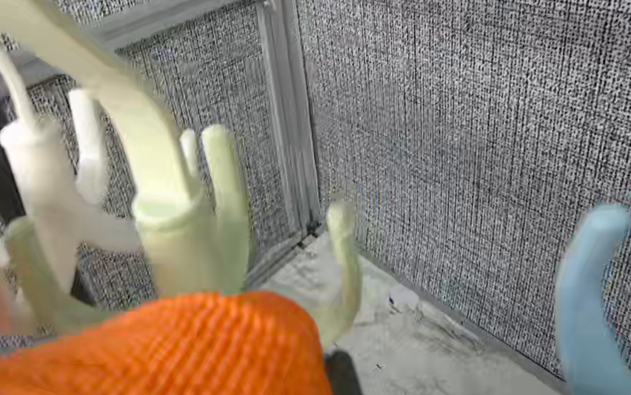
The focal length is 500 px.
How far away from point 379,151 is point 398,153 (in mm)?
32

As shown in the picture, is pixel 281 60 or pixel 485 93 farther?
pixel 281 60

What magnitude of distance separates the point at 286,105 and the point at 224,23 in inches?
5.83

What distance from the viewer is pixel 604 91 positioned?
409mm

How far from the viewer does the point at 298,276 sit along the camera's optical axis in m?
0.767

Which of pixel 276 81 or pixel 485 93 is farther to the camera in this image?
pixel 276 81

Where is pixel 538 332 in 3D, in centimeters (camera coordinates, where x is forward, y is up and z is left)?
(61.0, -14.1, -26.0)

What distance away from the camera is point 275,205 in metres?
0.761

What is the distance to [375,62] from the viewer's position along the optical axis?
575mm

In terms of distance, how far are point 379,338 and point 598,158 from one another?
350 millimetres

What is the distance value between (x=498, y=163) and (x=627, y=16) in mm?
197

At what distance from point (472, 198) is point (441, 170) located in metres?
0.046

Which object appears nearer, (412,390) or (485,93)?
(485,93)

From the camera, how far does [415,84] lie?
552 mm

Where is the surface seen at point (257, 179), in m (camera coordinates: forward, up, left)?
(0.715, 0.029, 0.083)

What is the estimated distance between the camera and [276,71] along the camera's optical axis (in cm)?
65.3

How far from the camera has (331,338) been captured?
16.9 cm

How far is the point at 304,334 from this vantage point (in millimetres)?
94

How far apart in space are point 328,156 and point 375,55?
204 millimetres

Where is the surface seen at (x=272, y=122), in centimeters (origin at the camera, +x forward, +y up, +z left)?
(69.6, 10.2, 6.1)

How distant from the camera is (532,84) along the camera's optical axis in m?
0.452
